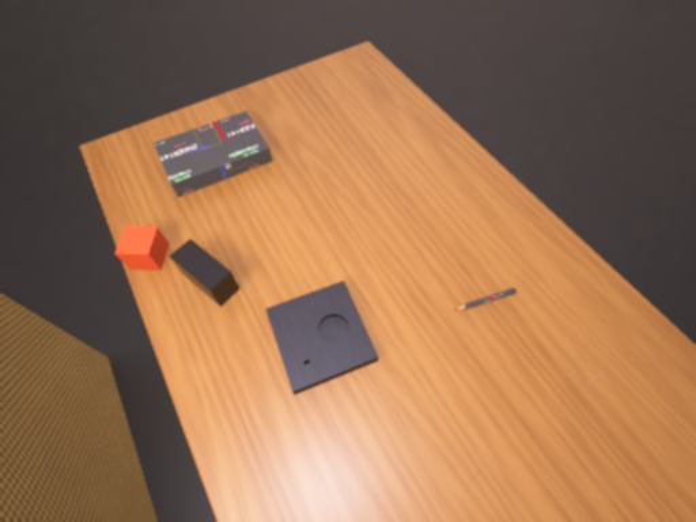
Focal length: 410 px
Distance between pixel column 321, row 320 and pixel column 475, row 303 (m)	0.208 m
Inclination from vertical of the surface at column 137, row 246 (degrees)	88°
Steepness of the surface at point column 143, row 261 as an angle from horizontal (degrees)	90°
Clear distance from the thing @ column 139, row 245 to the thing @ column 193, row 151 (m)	0.089 m
